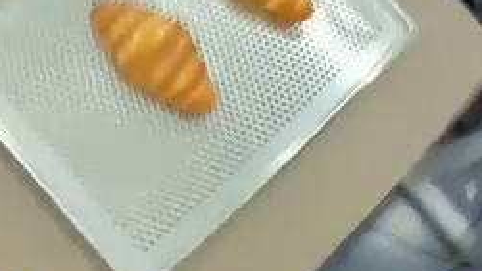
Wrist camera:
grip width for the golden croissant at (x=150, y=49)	7.2 cm
